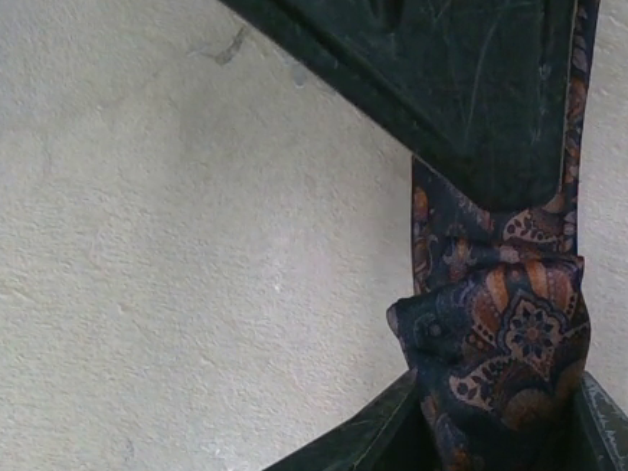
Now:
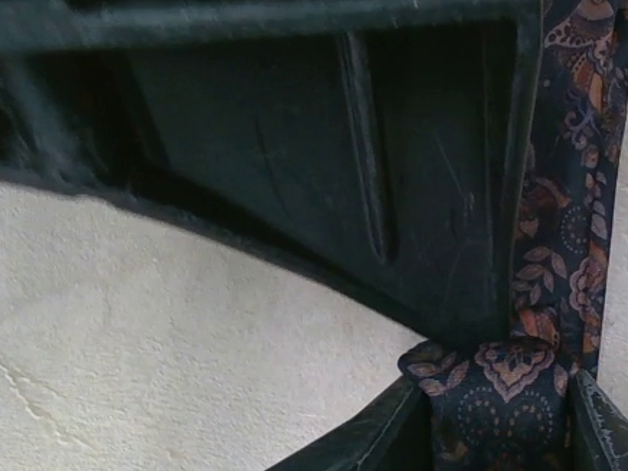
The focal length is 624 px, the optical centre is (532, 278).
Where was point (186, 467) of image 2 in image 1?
[138, 320]
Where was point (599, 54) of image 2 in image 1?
out of view
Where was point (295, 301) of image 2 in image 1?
[254, 153]
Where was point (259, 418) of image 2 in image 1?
[217, 271]
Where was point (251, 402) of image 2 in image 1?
[207, 255]
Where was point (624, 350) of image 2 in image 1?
[591, 207]
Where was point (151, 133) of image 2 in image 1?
moved
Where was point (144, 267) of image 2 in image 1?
[88, 114]
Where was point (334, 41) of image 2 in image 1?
moved
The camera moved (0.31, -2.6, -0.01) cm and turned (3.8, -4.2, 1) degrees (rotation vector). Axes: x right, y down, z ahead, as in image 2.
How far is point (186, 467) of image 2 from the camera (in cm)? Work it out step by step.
In image 1: (138, 320)
Lens distortion: small
With the camera's turn undone = (138, 320) rotated by (-3.8, 4.2, -1) degrees = (198, 365)
Shift in y = 365 - 467 = -102 px
Pixels from centre = 365 - 278 = 87 px
Depth = (focal length * move down - pixels from centre * move ahead) / shift = (624 * (-2.6) - 87 * (-0.01)) / (-102) = (-1622.4 - (-0.87)) / (-102) = -1621.53 / (-102) = 15.9 cm
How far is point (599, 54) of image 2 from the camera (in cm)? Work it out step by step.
In image 1: out of view, so can't triangulate
Estimated depth ≈ 15.5 cm
